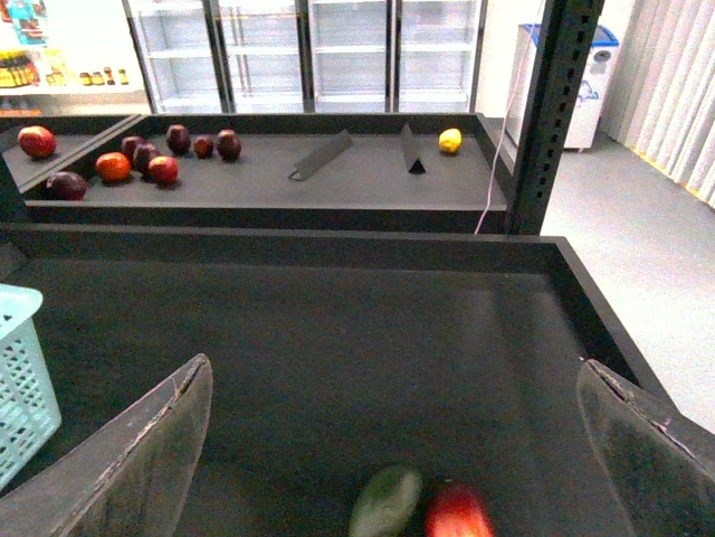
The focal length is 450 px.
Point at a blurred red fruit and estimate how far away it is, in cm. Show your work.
Location: (457, 514)
Edges: (428, 510), (485, 510)
Size in pixels = 485 - 428 = 57 px
Actual size ≈ 5.5 cm
Distance from the camera = focal length × actual size / size in pixels = 450 × 5.5 / 57 = 43.4 cm
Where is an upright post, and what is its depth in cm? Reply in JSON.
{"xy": [553, 112], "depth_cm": 70.8}
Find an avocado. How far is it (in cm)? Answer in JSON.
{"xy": [385, 505], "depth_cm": 43.7}
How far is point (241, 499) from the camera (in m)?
0.48
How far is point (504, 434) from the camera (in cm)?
54.9
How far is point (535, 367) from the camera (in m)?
0.65
